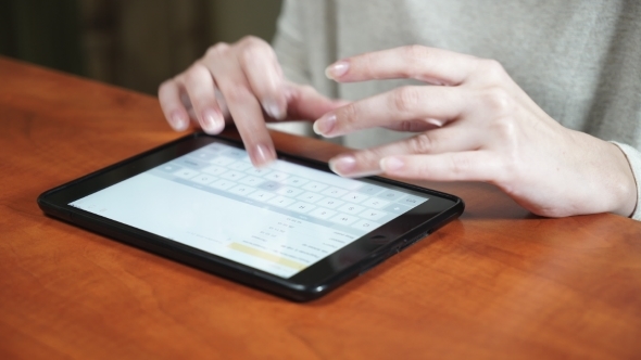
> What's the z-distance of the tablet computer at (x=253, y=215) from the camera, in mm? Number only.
620
